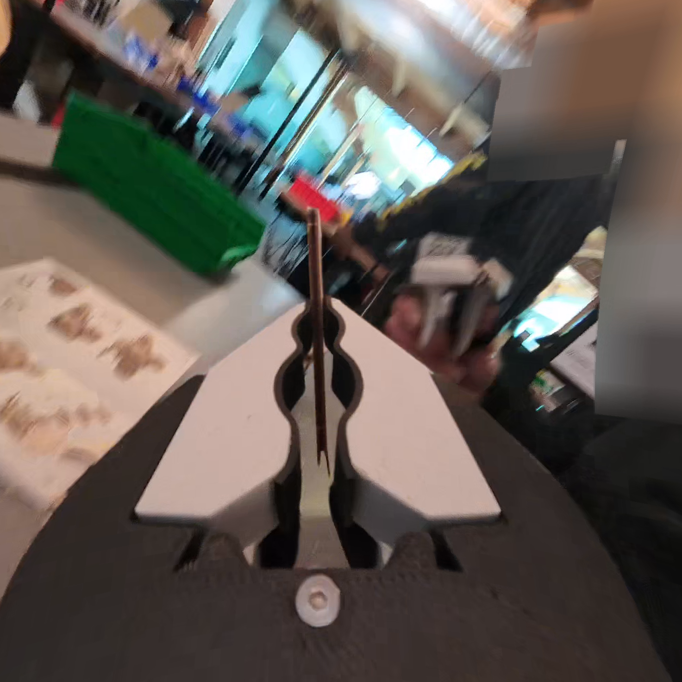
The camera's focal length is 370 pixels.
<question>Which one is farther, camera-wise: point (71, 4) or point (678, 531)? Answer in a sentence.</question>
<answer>Of the two, point (71, 4) and point (678, 531), the farther is point (71, 4).</answer>
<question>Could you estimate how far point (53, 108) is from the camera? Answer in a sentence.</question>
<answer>By my estimate, point (53, 108) is 247.6 centimeters from the camera.</answer>
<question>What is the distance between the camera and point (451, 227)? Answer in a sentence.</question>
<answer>The range from the camera to point (451, 227) is 33.4 centimeters.</answer>
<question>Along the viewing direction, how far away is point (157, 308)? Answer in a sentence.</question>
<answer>Measured from the camera, point (157, 308) is 42.7 centimeters away.</answer>
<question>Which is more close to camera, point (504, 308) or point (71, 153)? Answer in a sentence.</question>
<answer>Looking at point (504, 308) and point (71, 153), what sits nearer the lens is point (504, 308).</answer>
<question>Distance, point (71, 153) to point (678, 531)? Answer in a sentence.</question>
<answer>A string stretched from point (71, 153) to point (678, 531) would measure 75.6 centimeters.</answer>
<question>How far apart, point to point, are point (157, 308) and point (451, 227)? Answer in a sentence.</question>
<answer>The distance from point (157, 308) to point (451, 227) is 33.2 centimeters.</answer>
